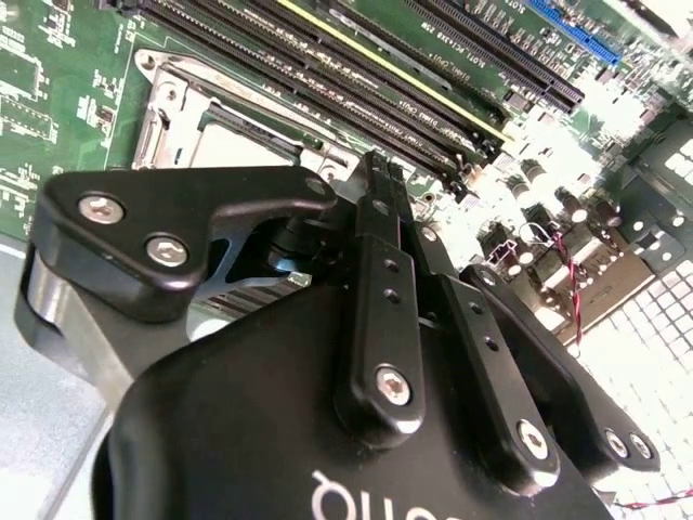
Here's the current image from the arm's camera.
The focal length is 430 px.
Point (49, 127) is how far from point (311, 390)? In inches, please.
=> ~7.2 in
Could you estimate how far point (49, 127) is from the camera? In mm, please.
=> ~182 mm
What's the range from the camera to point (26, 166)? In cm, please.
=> ~19.4 cm
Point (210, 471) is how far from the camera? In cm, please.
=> ~5.2 cm
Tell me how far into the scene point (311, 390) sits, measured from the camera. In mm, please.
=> ~69 mm
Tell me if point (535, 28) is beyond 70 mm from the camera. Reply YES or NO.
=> YES
